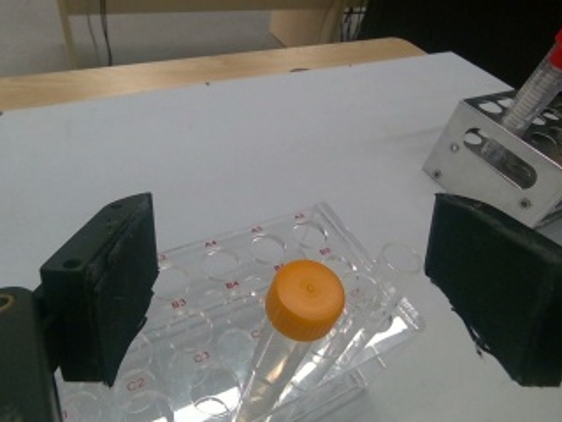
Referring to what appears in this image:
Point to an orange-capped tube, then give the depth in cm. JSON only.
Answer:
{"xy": [304, 299], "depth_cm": 10.3}

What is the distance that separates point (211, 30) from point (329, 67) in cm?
187.9

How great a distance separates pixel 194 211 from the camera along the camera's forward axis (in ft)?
0.911

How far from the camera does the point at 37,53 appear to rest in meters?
1.696

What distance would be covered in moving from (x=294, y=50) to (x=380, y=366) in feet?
1.514

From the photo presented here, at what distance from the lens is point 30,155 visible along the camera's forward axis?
0.937ft

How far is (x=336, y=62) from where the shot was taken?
54.3 cm

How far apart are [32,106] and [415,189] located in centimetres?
37.4

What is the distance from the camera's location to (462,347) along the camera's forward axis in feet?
0.793

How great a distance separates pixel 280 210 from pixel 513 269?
221 mm

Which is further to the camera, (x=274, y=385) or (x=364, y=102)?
(x=364, y=102)

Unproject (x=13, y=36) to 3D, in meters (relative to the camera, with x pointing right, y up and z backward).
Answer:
(-1.329, 0.870, -1.773)

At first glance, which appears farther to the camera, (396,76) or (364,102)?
(396,76)

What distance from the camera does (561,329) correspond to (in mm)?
73

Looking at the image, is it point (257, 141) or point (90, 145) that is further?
point (257, 141)

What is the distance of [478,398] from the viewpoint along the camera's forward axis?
22.1 centimetres

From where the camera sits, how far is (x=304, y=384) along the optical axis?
14.1cm

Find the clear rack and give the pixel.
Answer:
(232, 264)

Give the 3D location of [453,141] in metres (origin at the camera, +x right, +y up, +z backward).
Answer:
(0.144, 0.058, -0.328)
